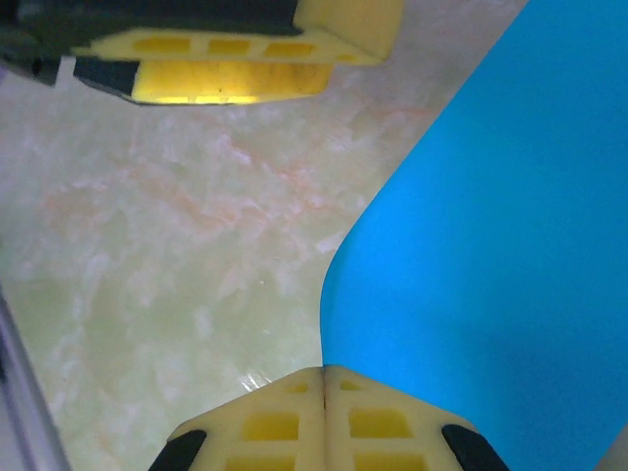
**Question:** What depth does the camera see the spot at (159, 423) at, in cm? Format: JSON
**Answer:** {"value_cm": 19.3}

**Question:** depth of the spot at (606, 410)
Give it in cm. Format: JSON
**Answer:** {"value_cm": 11.6}

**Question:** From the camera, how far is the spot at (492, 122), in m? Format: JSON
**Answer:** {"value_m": 0.161}

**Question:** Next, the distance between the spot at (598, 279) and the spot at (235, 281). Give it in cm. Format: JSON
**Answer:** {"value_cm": 15.4}

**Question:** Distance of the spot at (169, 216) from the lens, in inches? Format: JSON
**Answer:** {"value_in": 9.4}

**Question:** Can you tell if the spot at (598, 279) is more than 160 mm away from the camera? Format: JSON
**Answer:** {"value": false}

